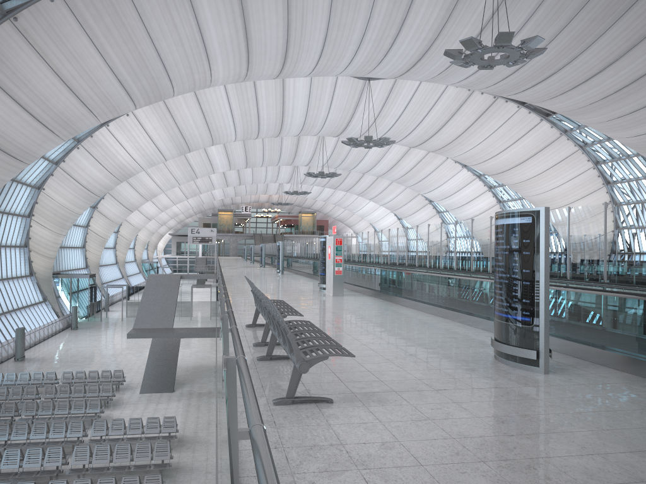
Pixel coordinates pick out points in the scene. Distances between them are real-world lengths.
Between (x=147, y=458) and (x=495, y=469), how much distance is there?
1425 cm

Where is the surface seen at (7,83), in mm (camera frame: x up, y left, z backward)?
(6643, 13219, -23422)

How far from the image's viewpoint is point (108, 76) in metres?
25.7

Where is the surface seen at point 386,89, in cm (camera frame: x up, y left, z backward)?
(1178, -488, -4309)

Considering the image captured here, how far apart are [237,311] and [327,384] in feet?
22.7

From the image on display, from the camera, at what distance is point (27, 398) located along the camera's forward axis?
21845 mm

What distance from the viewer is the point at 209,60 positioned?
90.3 feet

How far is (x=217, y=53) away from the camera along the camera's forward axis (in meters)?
27.2

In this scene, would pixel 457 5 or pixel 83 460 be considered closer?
pixel 83 460

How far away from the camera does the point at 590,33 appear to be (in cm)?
2797

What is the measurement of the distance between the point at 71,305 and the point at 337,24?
1377 inches

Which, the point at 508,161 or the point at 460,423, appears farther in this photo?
the point at 508,161

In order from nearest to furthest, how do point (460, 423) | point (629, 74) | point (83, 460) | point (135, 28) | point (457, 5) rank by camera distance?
point (460, 423) → point (83, 460) → point (135, 28) → point (457, 5) → point (629, 74)

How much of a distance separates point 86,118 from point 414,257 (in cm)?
1910

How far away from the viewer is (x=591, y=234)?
9.50 meters

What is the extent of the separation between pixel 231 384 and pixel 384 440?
9.31ft

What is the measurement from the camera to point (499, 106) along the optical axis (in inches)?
1754

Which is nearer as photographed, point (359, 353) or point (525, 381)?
point (525, 381)

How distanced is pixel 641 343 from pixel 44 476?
14.5m

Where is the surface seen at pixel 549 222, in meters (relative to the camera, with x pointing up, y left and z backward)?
(0.22, -2.55, -6.30)

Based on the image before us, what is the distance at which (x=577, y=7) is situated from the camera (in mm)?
26621

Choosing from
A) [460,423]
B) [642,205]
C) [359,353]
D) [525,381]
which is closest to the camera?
[460,423]

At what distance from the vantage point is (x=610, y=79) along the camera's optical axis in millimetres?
30939
